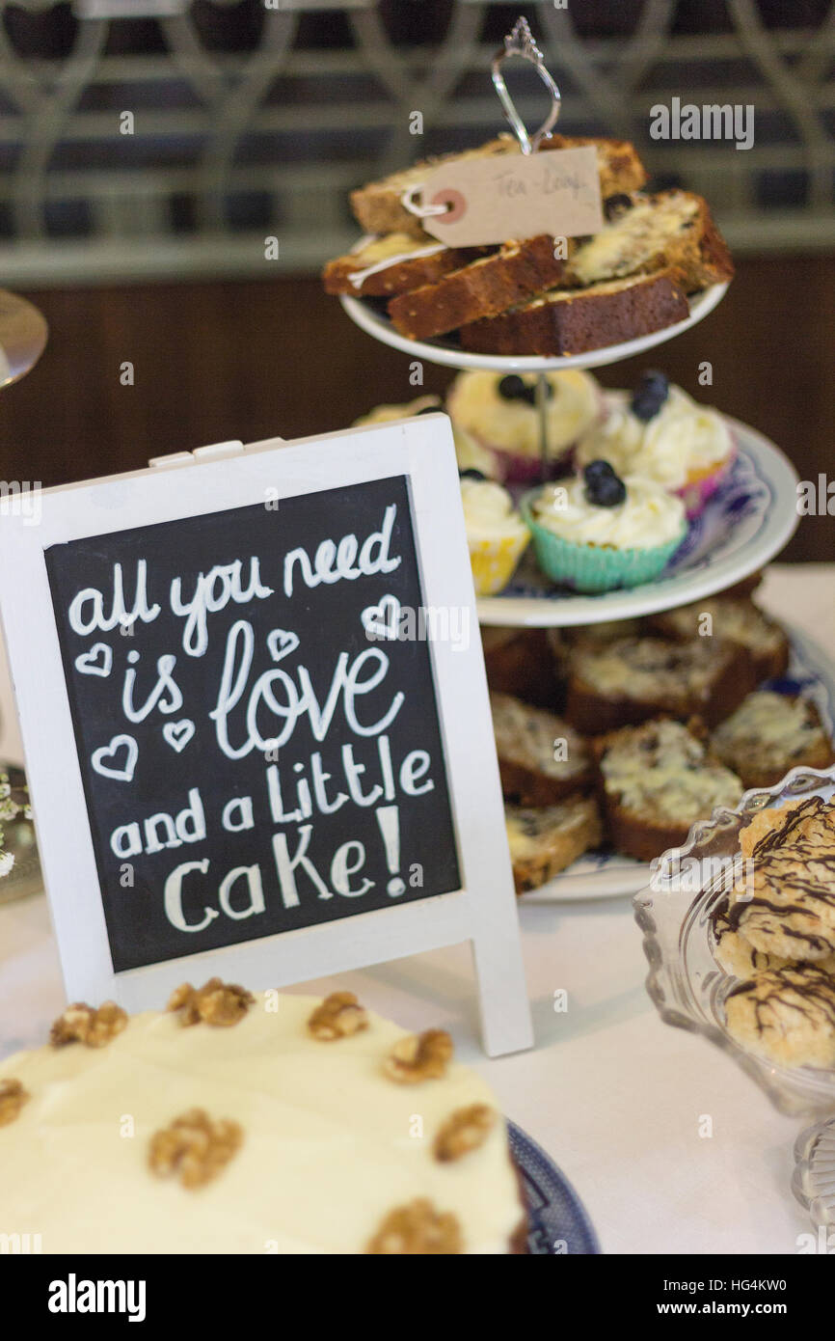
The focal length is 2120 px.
distance the tiered cake stand at pixel (711, 533) and the white plate of tea loaf slices at pixel (532, 272)
In mm, please.
Answer:
approximately 158 millimetres
Tell me if the blue and white patterned plate at pixel (693, 563) is nearer to the camera than 2100 millimetres.
Answer:
yep
Which is nearest the camera out of the spot at pixel (423, 512) and the teal cupcake liner at pixel (594, 558)?
Answer:
the spot at pixel (423, 512)
Distance of the teal cupcake liner at pixel (594, 558) relative to the blue and white patterned plate at pixel (693, 563) in mm?
Answer:
approximately 51 millimetres
Estimate the camera's range to the white plate of tea loaf slices at pixel (532, 272). In mm, please.
Answer:
approximately 837 millimetres
Is the tiered cake stand at pixel (711, 533) more remote from the camera than the spot at pixel (398, 773)?
Answer:
yep
